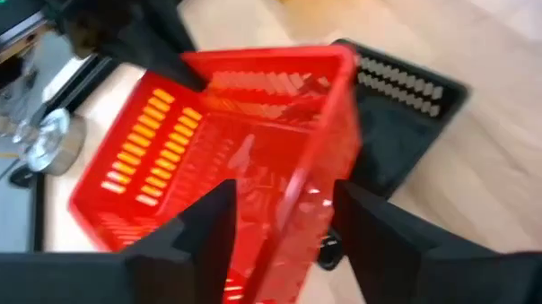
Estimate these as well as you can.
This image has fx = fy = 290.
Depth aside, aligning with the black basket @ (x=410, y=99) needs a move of 11 cm right and 1 cm up.
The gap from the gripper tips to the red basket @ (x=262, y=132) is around 8 cm.
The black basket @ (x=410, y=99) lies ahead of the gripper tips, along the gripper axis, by 14 cm.
